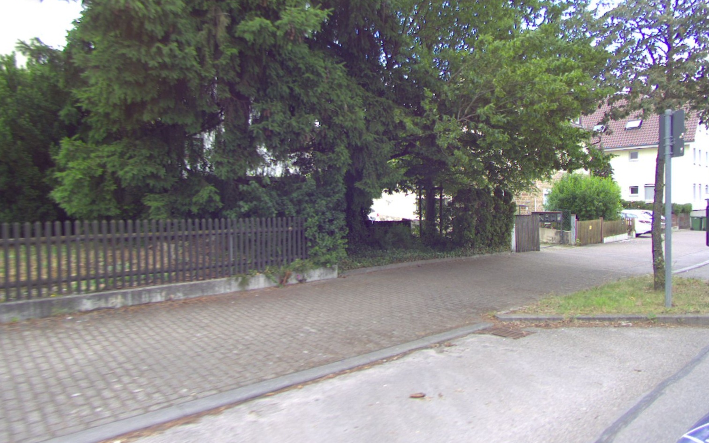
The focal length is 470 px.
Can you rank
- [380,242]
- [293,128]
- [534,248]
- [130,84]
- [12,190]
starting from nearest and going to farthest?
[130,84] < [293,128] < [12,190] < [380,242] < [534,248]

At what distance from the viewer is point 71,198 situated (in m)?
7.14

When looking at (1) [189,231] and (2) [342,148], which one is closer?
(1) [189,231]

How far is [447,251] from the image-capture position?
1263 cm

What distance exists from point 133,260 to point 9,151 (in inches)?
120

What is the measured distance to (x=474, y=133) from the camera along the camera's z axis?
956 centimetres

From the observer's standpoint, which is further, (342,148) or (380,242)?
(380,242)

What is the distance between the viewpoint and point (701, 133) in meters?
41.7

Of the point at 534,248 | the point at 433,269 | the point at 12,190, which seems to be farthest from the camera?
the point at 534,248

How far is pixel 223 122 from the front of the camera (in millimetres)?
7677

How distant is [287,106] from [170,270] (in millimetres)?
3254

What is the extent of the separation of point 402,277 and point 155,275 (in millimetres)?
4711

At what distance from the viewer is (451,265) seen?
36.7 ft

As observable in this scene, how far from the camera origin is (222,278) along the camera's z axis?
23.9 feet

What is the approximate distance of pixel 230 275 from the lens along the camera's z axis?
291 inches

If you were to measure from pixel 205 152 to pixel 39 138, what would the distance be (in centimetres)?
344

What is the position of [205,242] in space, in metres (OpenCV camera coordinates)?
(-2.72, 0.37, 8.33)

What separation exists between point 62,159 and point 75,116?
1629 mm

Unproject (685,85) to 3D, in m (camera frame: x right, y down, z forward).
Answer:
(5.78, -2.30, 8.50)

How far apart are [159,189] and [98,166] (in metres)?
1.04

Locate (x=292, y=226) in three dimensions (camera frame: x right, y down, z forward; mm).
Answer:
(-1106, 84, 8215)

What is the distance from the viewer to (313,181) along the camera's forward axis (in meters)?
8.78

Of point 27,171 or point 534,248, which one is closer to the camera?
point 27,171
